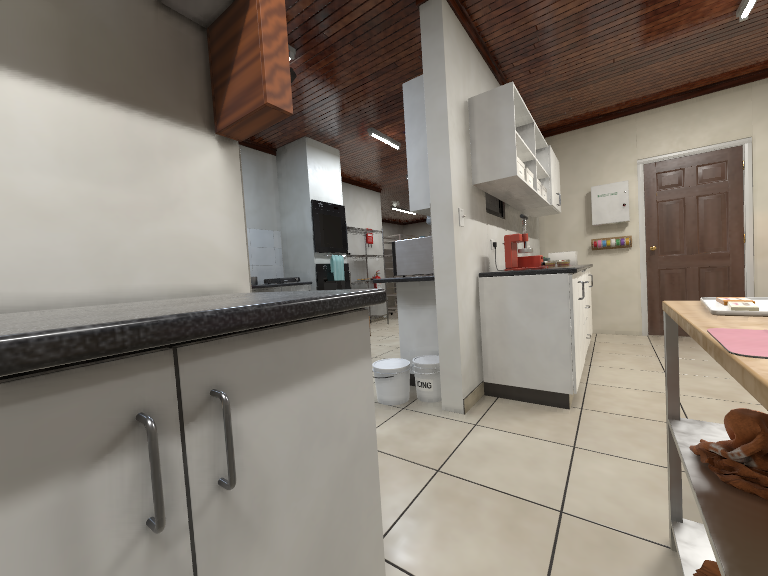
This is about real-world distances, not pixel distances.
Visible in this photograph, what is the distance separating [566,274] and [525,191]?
0.909 m

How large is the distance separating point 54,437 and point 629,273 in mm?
4785

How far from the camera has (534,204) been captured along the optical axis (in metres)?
3.130

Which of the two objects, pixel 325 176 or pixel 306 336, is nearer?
pixel 306 336

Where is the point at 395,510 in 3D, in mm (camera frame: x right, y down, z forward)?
(45, 863, 1243)

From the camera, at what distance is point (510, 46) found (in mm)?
2550

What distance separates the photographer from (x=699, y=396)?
2073mm

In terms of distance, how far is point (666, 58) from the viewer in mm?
2831

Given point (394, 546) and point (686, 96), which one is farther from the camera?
point (686, 96)

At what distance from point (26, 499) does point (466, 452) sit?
163.8 centimetres

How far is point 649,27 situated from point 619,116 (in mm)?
1510

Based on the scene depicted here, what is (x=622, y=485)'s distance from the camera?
4.270 feet

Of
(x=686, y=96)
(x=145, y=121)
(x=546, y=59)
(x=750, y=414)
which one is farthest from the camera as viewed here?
(x=686, y=96)

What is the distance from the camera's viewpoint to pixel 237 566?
0.441 metres

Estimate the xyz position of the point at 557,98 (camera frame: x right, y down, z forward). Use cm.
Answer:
(184.3, -201.3, 340.5)

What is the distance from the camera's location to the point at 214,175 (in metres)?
0.999

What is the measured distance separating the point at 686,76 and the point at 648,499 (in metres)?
3.969

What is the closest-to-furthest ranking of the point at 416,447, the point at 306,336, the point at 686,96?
the point at 306,336
the point at 416,447
the point at 686,96

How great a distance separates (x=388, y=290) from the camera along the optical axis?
7.048 metres

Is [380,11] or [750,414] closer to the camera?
[750,414]

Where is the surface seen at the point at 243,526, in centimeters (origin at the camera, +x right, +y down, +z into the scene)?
(-19.7, 33.4, 44.9)

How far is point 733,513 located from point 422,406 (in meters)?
1.673

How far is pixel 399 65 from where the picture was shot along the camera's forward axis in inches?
106.17
